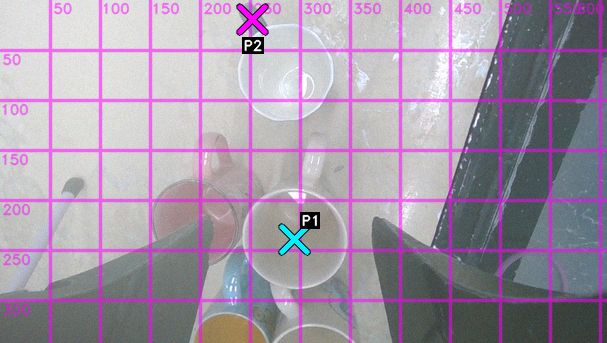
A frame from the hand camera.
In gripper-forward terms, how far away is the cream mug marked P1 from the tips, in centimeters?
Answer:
9.3cm
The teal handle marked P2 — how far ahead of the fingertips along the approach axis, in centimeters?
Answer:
20.5cm
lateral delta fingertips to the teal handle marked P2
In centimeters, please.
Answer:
4.1cm to the left
